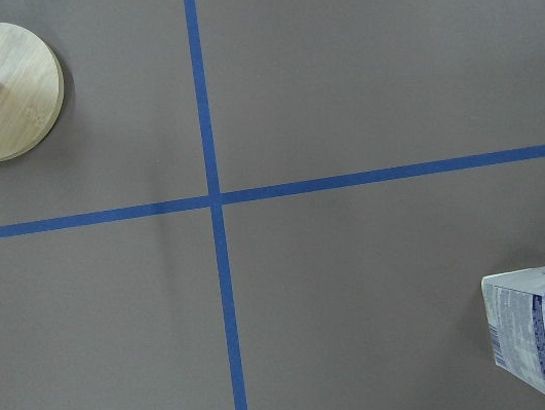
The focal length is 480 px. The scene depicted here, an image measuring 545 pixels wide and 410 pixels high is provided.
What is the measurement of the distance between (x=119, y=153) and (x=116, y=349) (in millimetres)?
170

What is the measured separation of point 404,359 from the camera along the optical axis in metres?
0.392

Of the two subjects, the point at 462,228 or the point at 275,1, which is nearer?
the point at 462,228

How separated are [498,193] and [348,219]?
5.00 inches

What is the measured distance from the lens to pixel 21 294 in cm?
42.4

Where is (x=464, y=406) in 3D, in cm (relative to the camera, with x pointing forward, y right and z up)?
(38.5, 15.5, -16.3)

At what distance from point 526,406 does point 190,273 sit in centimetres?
29.5

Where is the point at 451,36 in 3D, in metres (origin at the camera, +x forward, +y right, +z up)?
(0.411, 0.156, 0.147)

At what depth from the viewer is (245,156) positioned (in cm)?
41.8

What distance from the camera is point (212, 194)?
1.369ft

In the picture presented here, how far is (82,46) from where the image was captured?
439 millimetres

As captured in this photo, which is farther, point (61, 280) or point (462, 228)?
point (61, 280)

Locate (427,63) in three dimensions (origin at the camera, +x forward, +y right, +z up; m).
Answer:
(0.411, 0.135, 0.124)

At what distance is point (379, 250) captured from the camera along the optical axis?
0.401 metres

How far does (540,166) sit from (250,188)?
24.5 centimetres

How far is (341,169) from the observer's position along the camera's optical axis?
410 millimetres

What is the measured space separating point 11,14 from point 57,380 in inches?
13.23

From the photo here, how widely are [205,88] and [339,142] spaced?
0.421 ft

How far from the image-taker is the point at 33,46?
42.8cm

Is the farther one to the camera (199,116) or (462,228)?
(199,116)

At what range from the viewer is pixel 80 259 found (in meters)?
0.422
